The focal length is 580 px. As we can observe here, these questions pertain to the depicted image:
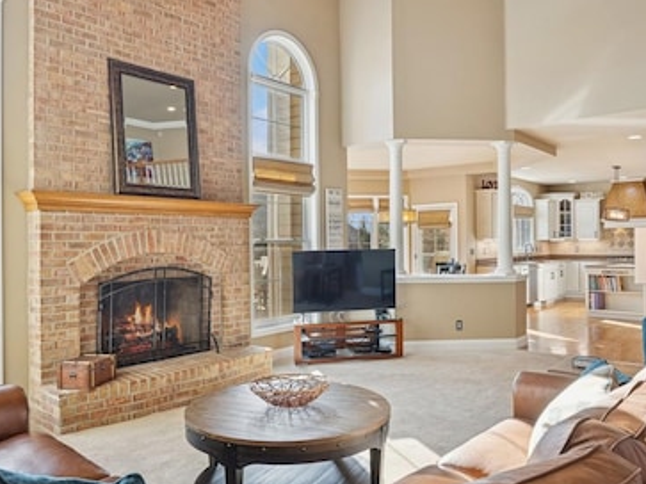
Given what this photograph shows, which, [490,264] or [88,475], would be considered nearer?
[88,475]

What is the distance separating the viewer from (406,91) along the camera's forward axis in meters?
6.36

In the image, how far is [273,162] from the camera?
605 centimetres

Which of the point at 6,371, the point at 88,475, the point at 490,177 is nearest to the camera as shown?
the point at 88,475

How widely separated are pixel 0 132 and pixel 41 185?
435 mm

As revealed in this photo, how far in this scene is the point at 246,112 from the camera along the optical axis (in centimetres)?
576

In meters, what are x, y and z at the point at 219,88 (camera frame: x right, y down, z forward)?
(-0.94, -1.40, 5.30)

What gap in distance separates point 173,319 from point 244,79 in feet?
8.02

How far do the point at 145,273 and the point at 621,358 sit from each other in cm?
481

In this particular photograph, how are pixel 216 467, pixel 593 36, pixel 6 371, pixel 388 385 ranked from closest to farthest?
pixel 216 467
pixel 6 371
pixel 388 385
pixel 593 36

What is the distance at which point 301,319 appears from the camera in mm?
6374

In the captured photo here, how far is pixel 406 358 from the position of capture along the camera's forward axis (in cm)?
609

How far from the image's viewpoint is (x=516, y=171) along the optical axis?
10.5 metres

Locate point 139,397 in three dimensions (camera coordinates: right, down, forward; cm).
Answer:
(-129, 110, 412)

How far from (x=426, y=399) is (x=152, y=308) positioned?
7.55ft

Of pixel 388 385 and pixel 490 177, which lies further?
pixel 490 177

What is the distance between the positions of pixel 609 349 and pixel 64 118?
5.95m

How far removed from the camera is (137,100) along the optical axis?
183 inches

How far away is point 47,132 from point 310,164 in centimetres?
301

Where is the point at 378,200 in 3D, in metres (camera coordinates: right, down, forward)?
(0.96, -0.73, 10.13)

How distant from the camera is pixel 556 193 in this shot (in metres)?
12.5

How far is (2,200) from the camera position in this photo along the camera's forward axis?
13.1 feet

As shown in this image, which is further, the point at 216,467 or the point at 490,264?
the point at 490,264
